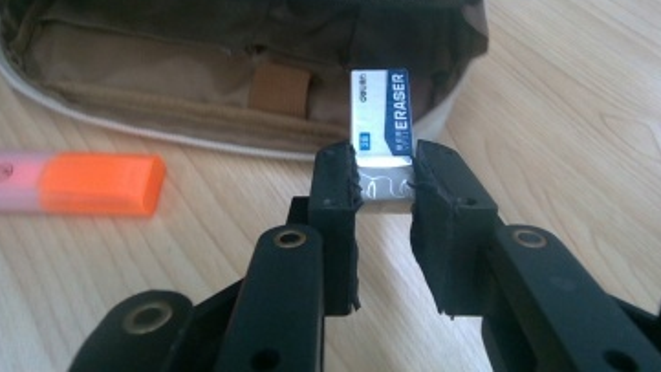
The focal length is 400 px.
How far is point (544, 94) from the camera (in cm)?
18.5
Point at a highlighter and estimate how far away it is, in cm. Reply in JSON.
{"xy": [79, 184], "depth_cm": 15.1}
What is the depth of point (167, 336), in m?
0.05
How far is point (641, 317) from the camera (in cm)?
6.1
